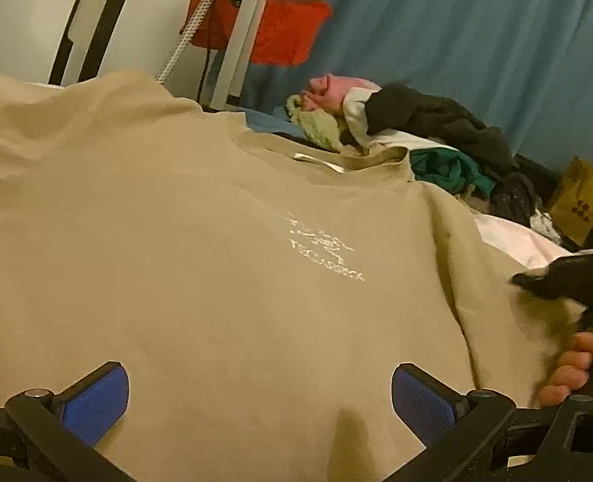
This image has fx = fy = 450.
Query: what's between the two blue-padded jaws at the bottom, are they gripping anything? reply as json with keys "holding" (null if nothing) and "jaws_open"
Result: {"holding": null, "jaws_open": true}
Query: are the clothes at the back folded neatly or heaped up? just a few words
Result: heaped up in a messy pile
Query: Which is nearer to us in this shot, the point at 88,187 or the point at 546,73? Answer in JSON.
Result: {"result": "point at 88,187"}
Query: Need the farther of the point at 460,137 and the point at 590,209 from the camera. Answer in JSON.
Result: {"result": "point at 590,209"}
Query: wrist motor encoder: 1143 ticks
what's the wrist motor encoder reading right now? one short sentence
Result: the wrist motor encoder reads 1143 ticks.
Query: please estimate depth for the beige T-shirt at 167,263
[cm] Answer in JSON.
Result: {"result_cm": 24.8}
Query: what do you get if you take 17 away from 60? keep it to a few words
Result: it's 43
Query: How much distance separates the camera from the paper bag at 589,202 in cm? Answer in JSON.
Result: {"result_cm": 143.4}
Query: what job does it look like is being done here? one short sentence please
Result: it looks like a piece of clothing is being spread out or folded.
